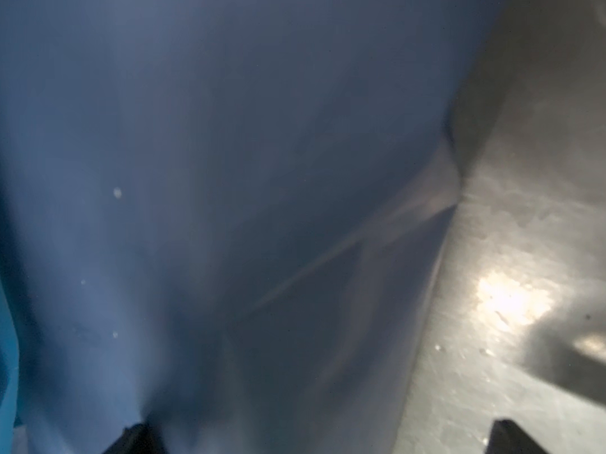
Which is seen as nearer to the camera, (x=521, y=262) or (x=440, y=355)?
(x=521, y=262)

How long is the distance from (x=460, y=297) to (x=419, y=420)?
53mm

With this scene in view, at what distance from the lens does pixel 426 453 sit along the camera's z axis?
0.138 metres

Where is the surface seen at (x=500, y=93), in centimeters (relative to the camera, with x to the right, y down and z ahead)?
(4.7, -3.0, 8.6)

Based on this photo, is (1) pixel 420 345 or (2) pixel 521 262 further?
(1) pixel 420 345

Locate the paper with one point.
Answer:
(194, 133)

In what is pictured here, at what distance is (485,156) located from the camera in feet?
0.305

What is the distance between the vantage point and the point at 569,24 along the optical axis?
7.4cm

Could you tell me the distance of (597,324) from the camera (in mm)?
88

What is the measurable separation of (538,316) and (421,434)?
0.066m

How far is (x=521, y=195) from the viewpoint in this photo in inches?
3.54

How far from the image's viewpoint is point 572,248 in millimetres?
86

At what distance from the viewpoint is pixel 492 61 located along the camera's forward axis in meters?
0.085

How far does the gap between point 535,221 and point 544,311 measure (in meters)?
0.023

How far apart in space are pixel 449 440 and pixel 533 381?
42 millimetres

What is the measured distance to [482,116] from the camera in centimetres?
9.0

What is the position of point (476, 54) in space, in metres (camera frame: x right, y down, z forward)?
(0.041, -0.038, 0.087)
